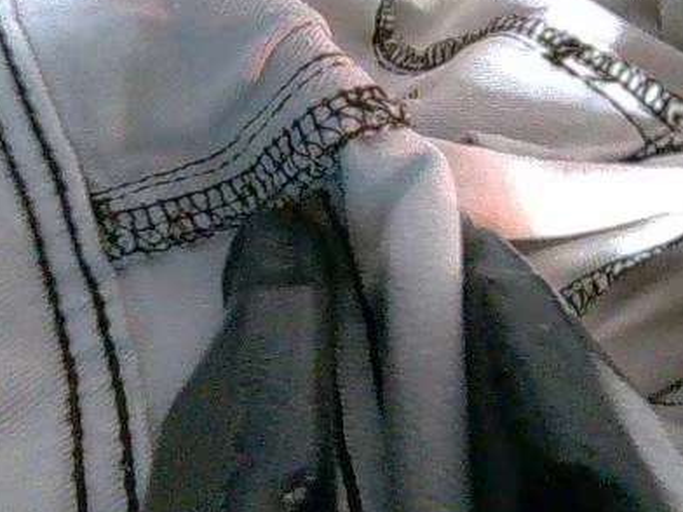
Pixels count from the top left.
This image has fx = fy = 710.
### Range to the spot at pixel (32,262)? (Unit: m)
0.090

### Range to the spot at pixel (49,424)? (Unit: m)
0.082

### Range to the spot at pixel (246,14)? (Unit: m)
0.094

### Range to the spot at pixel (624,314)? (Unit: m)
0.103

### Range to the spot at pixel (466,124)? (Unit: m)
0.112

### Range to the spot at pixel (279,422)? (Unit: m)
0.060

